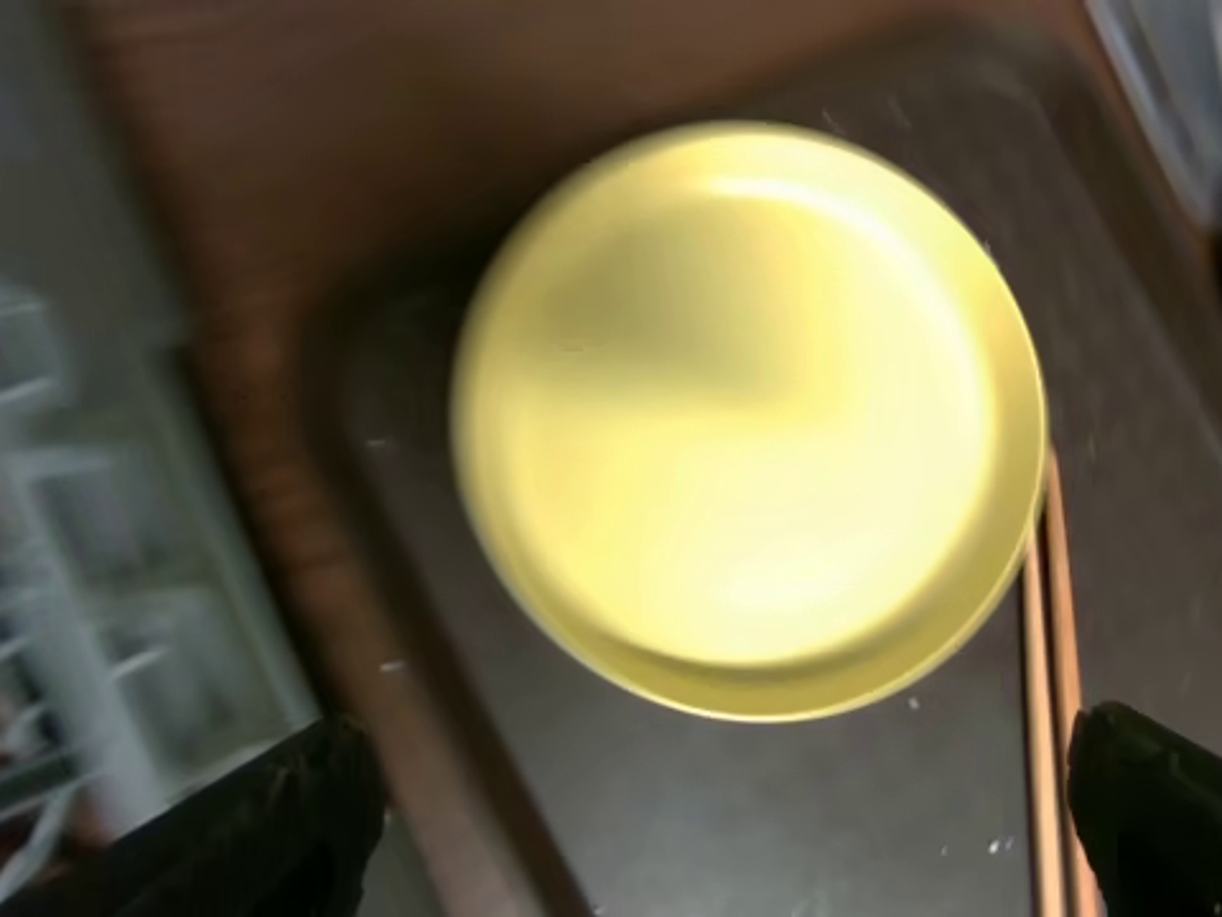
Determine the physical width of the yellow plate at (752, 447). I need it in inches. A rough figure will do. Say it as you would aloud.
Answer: Eight inches
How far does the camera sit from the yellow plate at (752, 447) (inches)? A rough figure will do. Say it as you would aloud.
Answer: Eleven inches
